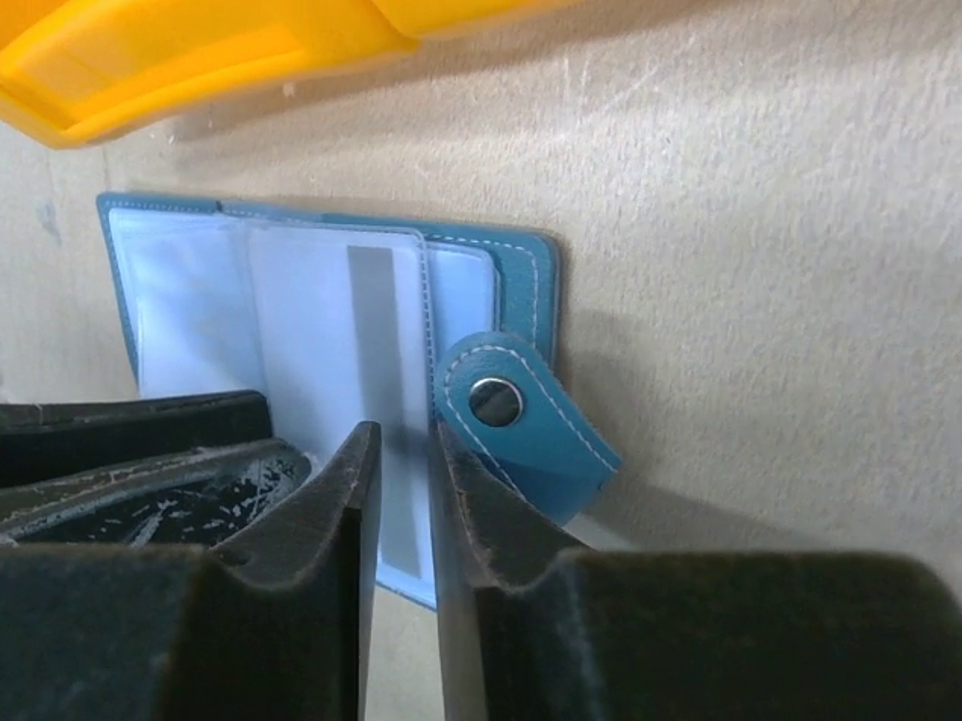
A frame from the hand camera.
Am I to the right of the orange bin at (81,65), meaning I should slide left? yes
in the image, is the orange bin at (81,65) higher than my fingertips yes
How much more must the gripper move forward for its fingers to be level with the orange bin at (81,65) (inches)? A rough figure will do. approx. 2 inches
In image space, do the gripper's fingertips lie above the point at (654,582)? yes
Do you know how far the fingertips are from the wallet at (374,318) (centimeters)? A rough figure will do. approx. 3 centimeters
